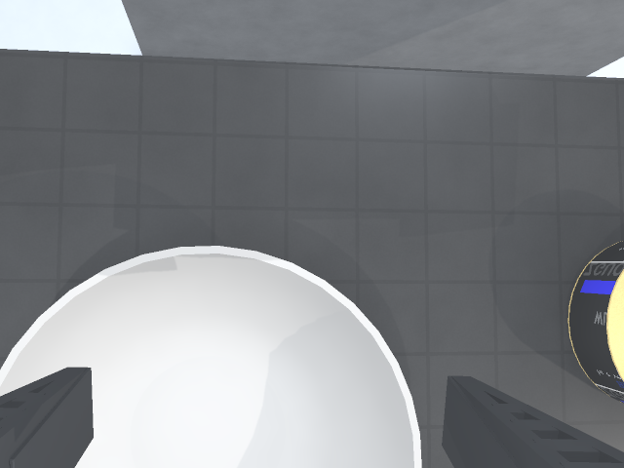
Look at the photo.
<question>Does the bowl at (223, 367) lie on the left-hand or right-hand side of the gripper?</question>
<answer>Hmm, left.</answer>
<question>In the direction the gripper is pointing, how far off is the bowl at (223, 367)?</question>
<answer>Still 12 cm.</answer>
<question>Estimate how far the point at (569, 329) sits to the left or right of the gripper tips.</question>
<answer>15 cm right, roughly.</answer>
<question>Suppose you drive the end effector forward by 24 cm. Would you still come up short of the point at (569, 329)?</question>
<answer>No.</answer>
